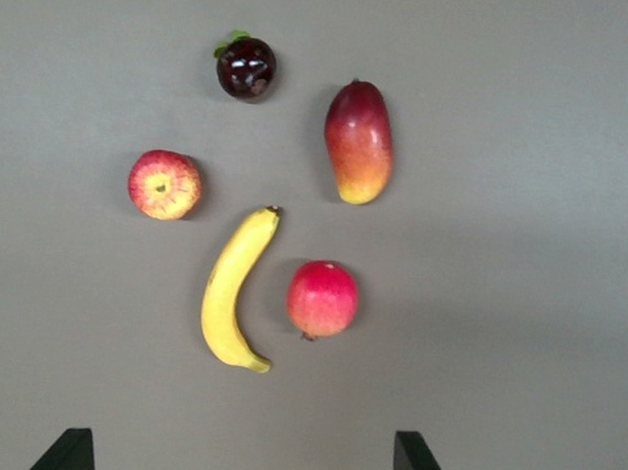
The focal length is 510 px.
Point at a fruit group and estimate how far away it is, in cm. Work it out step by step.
Position in the image: (357, 127)
Endpoints: (350, 84), (367, 201)
Span in pixels = √((367 - 350)² + (201 - 84)²) = 118 px
Physical span ≈ 11.8 cm
Depth = focal length · physical span / span in pixels = 510 · 11.8 / 118 = 51.0 cm
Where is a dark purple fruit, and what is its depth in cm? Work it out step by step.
Position in the image: (246, 62)
Endpoints: (215, 52), (272, 81)
Span in pixels = √((272 - 215)² + (81 - 52)²) = 64 px
Physical span ≈ 6.4 cm
Depth = focal length · physical span / span in pixels = 510 · 6.4 / 64 = 51.0 cm
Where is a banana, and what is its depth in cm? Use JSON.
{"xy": [240, 253], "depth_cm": 54.6}
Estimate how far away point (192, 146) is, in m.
0.564
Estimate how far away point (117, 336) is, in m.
0.608
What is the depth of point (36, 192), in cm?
58.0
